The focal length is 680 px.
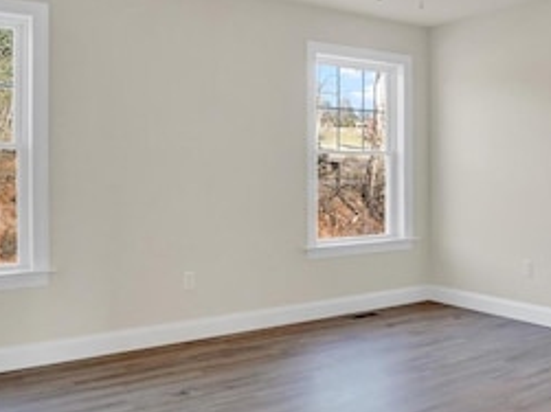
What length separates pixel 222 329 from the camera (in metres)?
5.16

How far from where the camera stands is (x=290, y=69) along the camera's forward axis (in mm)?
5354

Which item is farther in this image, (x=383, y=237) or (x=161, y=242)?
(x=383, y=237)

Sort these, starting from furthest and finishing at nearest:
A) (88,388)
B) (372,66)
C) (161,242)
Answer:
(372,66) → (161,242) → (88,388)

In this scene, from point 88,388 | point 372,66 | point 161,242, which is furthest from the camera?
point 372,66

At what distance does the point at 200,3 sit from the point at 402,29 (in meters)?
1.86

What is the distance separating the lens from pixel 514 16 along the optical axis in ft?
16.9

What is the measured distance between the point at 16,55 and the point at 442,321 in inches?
138

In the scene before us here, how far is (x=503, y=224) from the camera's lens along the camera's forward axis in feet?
17.5

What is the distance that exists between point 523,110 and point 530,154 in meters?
0.36

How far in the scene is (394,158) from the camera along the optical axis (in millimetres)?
5994

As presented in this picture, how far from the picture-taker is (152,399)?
3823 millimetres

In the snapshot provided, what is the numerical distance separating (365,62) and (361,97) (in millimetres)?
306

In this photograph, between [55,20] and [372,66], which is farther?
[372,66]

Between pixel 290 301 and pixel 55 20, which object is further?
pixel 290 301

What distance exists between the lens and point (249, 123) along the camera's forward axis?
523 cm

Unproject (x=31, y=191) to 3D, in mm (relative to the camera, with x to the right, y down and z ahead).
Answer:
(-1458, -100, 4562)

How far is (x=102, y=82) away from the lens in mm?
4714

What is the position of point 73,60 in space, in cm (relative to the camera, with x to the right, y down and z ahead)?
(-125, -94, 462)

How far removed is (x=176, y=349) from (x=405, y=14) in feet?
10.4

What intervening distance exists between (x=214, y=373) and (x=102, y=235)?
123 cm

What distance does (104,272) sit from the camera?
4775mm

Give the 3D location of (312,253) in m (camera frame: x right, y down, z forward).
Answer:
(0.33, 0.37, 5.51)
